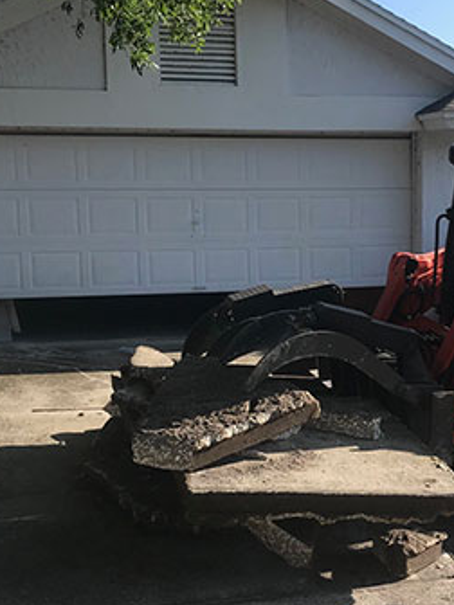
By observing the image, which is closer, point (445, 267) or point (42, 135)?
point (445, 267)

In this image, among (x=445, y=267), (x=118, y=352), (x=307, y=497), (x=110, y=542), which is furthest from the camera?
(x=118, y=352)

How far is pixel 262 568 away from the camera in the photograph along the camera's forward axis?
518 centimetres

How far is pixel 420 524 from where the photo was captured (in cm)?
522

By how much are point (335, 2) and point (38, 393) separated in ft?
21.3

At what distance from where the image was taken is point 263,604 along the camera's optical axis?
15.5 ft

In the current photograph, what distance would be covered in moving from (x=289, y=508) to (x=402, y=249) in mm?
9594

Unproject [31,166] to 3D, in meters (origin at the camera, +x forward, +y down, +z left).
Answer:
(12.79, -1.70, 2.45)

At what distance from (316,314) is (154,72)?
7.44 meters

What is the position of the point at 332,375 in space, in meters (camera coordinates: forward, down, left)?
(6.49, 0.49, -0.71)

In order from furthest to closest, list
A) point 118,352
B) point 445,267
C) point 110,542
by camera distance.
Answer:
point 118,352 > point 445,267 > point 110,542

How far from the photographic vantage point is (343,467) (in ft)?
16.0

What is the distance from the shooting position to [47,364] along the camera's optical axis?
11368mm

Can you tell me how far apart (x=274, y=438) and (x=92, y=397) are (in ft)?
15.6

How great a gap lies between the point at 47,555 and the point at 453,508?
226 centimetres

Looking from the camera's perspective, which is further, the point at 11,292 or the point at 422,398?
the point at 11,292

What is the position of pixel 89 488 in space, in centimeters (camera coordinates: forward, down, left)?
(653, 124, 91)

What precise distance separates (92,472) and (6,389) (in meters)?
3.82

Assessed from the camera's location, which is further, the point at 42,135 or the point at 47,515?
the point at 42,135

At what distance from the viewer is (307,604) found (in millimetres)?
4719

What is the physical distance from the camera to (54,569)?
5198 millimetres

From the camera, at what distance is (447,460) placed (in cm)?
557

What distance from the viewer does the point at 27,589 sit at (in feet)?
16.3
